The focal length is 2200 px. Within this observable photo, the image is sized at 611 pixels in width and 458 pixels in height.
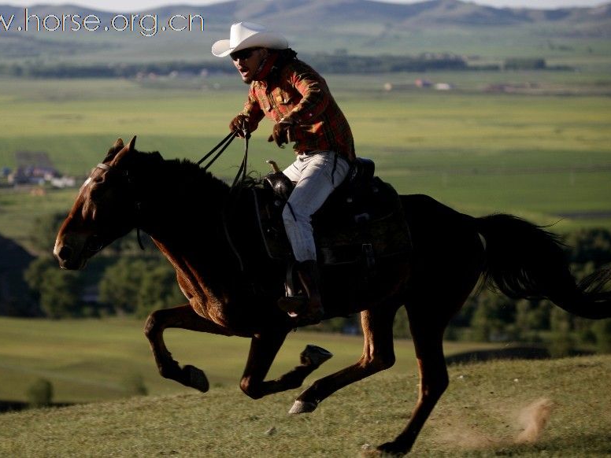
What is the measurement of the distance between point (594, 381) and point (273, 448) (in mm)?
6207

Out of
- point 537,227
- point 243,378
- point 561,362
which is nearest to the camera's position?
point 243,378

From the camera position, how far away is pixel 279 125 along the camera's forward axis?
1683 cm

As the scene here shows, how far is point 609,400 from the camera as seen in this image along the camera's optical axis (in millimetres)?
21443

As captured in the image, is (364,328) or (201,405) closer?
(364,328)

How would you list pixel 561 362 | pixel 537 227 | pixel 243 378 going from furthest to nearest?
pixel 561 362 → pixel 537 227 → pixel 243 378

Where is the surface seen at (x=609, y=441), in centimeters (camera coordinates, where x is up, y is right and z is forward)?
(-174, 249, 1802)

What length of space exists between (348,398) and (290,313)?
6.95m

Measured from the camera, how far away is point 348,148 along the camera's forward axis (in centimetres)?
1808

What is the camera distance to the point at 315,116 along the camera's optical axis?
1717 centimetres

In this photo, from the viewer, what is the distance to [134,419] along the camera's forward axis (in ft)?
74.8

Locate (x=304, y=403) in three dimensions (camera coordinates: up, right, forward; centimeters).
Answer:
(-145, -1, 1828)

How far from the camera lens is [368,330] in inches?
761

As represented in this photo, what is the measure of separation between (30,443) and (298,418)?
2745 mm

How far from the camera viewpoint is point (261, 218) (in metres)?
17.4

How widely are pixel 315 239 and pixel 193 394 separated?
891 centimetres

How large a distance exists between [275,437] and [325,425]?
3.43 feet

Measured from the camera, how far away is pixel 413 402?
23080mm

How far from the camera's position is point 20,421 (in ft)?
79.1

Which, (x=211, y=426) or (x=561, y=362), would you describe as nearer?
(x=211, y=426)

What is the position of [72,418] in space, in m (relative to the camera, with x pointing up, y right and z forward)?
(-2.07, -2.55, 24.00)

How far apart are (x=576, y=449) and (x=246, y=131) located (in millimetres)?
3817

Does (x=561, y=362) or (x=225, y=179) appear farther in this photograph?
(x=561, y=362)
